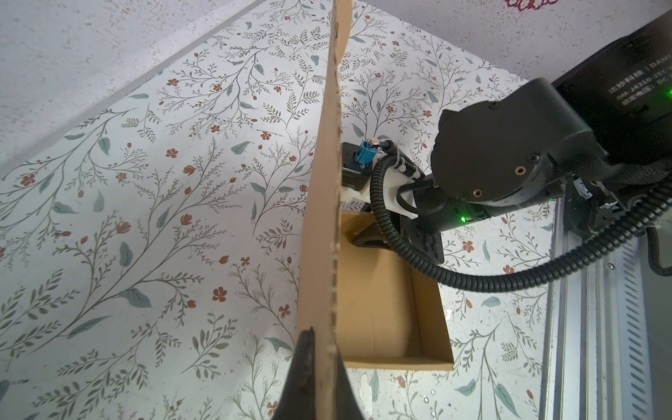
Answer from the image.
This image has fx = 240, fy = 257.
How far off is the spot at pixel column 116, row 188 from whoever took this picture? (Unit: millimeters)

The spot at pixel column 116, row 188 sits about 311 millimeters away.

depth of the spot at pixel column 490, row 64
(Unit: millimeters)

It's 547 millimeters away.

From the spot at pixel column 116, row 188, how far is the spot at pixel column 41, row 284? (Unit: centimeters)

It comes to 12.3 centimeters.

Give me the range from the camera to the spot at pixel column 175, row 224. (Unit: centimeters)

Roughly 30.1 centimeters.

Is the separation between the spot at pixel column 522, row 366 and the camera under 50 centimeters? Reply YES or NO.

YES

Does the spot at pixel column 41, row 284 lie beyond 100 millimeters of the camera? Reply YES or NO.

YES

